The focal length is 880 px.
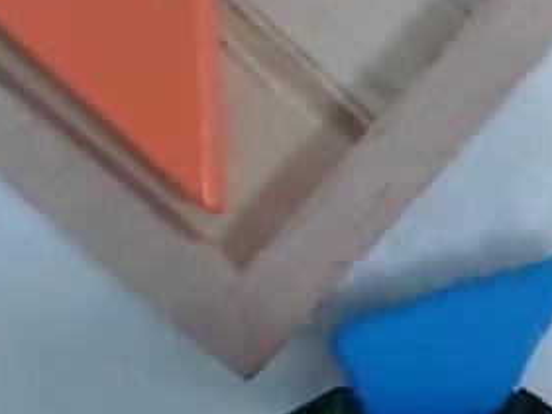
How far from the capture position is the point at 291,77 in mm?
126

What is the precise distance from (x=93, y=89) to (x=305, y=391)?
0.054m

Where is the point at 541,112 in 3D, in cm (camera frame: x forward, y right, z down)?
(12.5, 3.8, -1.4)

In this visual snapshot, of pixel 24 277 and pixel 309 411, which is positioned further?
pixel 24 277

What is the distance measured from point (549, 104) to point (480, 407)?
44mm

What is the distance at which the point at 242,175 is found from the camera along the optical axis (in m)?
0.129

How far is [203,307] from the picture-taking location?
5.01 inches

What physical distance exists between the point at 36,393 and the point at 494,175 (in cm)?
7.8

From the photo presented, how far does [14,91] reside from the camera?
0.131m

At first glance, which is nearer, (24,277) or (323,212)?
(323,212)

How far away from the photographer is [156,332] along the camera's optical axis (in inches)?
5.47

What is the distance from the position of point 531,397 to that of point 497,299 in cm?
1.5

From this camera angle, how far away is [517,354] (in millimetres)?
122

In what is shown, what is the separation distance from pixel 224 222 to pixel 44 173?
0.025 metres

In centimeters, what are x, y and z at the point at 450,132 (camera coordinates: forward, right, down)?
(11.7, 2.3, -1.0)

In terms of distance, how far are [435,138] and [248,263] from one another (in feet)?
0.104

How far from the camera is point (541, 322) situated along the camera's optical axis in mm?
122

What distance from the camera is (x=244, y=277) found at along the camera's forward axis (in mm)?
125

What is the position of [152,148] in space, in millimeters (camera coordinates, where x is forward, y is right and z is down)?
(127, -17, -8)

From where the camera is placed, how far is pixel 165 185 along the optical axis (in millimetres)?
131
